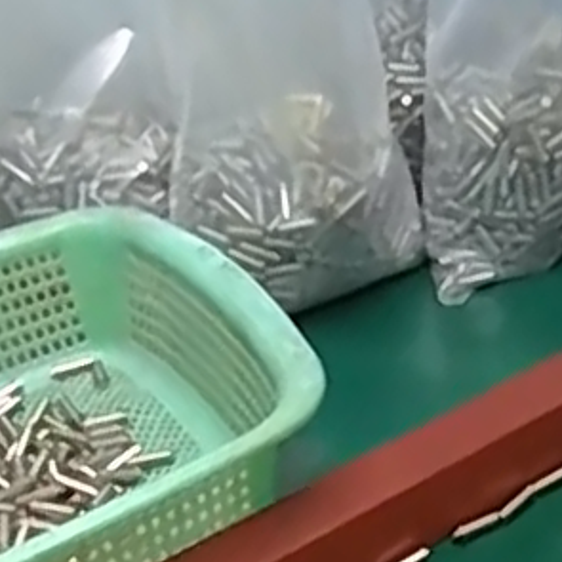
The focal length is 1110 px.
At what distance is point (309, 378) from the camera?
0.405 m

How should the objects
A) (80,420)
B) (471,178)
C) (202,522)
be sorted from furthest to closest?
1. (471,178)
2. (80,420)
3. (202,522)

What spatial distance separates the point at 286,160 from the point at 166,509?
22.3cm

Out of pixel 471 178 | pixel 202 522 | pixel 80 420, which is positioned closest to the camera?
pixel 202 522

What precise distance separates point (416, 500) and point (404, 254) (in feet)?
0.669

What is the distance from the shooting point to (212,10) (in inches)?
22.24

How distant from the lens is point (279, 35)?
1.922 feet

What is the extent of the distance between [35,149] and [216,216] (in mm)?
117

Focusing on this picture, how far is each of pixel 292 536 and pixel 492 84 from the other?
0.906 feet

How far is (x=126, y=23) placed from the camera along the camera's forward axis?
24.03 inches

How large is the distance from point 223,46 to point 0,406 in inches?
8.47

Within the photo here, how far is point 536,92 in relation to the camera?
21.98 inches

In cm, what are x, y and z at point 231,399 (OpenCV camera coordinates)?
(-2.2, 5.2, 48.3)

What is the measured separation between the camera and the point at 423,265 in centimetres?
61.1

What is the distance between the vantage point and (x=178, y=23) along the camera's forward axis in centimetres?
56.2

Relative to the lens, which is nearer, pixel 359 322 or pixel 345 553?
pixel 345 553

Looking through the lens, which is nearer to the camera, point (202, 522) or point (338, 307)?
point (202, 522)

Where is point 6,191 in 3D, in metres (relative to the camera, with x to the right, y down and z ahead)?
(-0.145, -0.047, 0.590)

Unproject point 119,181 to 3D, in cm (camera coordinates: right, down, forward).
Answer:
(-8.7, -5.3, 59.6)

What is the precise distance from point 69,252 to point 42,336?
4.5cm

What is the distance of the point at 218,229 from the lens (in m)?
0.555

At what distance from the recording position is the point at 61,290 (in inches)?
21.79
